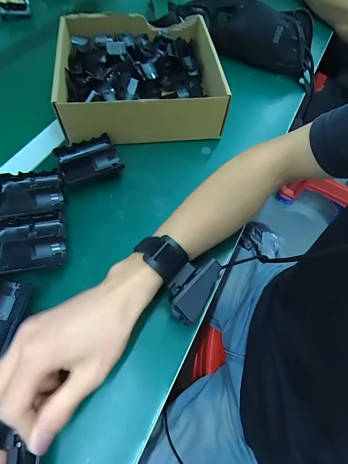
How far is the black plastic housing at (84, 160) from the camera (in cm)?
35.9
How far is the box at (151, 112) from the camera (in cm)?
43.2
